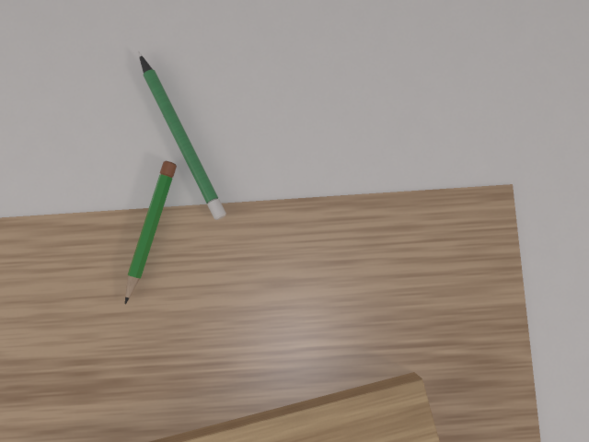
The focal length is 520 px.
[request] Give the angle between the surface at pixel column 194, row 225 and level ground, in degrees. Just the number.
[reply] 0
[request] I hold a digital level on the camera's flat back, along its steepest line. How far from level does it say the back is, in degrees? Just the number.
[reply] 6
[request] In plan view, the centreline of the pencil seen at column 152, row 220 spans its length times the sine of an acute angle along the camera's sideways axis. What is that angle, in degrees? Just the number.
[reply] 19
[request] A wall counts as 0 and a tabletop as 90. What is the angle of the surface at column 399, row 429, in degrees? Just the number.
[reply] 90
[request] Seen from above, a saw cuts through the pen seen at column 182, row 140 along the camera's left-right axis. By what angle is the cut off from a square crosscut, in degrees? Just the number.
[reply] 24
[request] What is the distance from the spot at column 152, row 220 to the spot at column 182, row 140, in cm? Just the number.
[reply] 5
